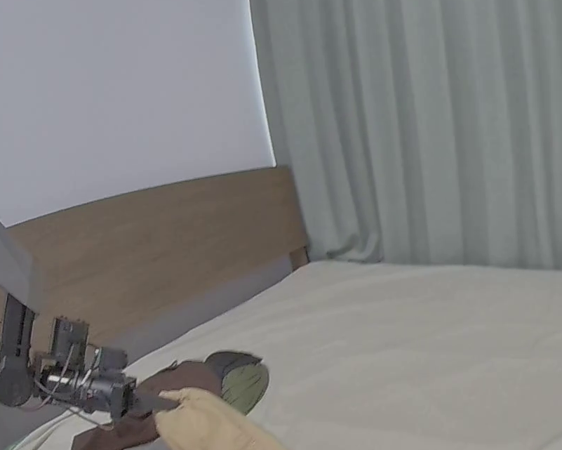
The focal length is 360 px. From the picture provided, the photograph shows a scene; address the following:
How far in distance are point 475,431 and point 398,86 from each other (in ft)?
4.256

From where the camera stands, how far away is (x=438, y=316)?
2.951 feet

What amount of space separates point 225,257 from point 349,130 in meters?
0.713

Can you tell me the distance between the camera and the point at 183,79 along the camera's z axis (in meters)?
1.506

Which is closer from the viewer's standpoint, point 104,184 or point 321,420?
point 321,420

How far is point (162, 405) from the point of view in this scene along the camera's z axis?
510 mm

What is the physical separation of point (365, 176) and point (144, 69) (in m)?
0.952

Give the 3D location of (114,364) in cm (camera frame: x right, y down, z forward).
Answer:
(-25.1, 18.2, 51.7)

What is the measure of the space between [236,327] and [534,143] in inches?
45.73

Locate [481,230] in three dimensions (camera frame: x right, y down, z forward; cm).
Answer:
(74.1, -0.4, 124.5)

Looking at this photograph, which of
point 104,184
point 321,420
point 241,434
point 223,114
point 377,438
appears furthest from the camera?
point 223,114

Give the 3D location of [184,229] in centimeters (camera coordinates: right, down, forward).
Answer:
(-34.2, 0.9, 137.2)

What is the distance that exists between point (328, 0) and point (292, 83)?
1.245ft

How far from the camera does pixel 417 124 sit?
52.17 inches

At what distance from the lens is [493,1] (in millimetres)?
1050

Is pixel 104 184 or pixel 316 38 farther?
pixel 316 38

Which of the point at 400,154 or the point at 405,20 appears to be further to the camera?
the point at 400,154

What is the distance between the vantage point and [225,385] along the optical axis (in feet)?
2.546

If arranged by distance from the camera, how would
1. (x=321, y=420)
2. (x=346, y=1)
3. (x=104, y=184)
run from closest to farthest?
(x=321, y=420) → (x=104, y=184) → (x=346, y=1)

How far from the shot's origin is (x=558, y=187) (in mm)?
1020

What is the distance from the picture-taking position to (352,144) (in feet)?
5.111

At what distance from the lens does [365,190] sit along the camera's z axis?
1.569m

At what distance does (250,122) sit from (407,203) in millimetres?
797
